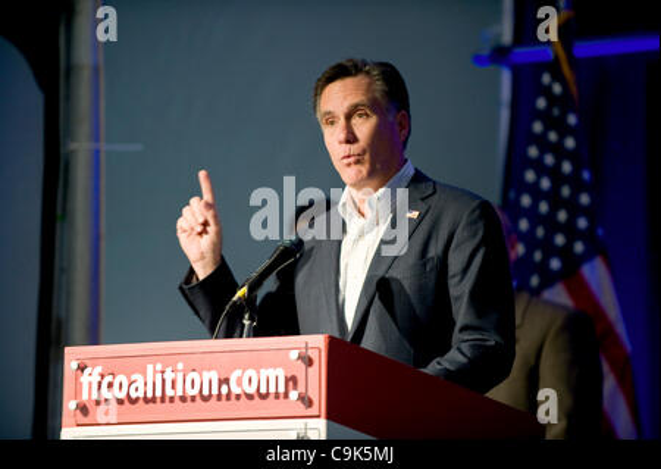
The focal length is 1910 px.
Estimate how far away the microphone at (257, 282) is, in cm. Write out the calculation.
Edge pixels: (300, 239), (240, 336)
True size across the line of sight ≈ 24.3 cm
Apparent size = √((300 - 240)² + (336 - 239)²) = 114 px
Distance from the camera = focal length × true size / apparent size = 1910 × 24.3 / 114 = 407.1 cm
